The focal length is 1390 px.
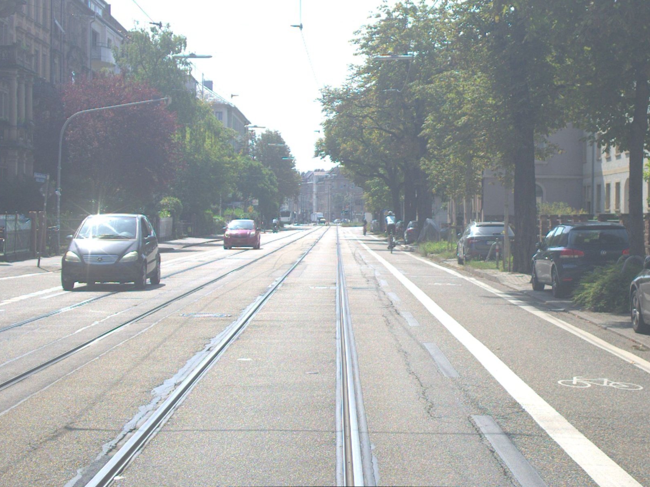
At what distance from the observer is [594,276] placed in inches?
1052

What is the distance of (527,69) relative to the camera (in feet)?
114

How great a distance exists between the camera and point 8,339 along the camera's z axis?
16.9m

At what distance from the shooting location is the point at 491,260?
4174 centimetres

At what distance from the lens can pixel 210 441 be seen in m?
9.55

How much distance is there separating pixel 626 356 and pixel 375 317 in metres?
5.50

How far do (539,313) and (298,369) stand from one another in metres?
9.87

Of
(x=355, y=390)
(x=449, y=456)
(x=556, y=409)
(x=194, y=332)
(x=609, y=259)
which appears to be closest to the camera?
(x=449, y=456)

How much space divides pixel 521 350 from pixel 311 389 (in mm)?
4923

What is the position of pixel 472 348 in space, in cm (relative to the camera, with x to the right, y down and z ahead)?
(177, 126, 1672)

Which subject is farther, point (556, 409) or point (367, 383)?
point (367, 383)

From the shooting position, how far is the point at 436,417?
35.2 feet

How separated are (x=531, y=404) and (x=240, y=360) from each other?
3983 millimetres

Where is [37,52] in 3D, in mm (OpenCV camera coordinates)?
(-13721, -9099, 66598)

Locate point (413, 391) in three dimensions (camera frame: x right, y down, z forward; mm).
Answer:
(790, 1313, 12412)

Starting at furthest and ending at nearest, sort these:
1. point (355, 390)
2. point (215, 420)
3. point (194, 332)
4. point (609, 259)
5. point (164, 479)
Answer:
1. point (609, 259)
2. point (194, 332)
3. point (355, 390)
4. point (215, 420)
5. point (164, 479)

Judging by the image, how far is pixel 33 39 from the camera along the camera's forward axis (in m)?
74.8

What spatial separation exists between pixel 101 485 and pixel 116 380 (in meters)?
4.84

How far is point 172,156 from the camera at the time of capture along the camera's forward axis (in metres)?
70.1

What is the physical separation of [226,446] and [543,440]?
225 centimetres

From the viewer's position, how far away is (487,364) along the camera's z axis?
1484cm

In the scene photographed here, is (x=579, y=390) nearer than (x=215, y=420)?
No

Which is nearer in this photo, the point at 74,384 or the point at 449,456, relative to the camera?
the point at 449,456
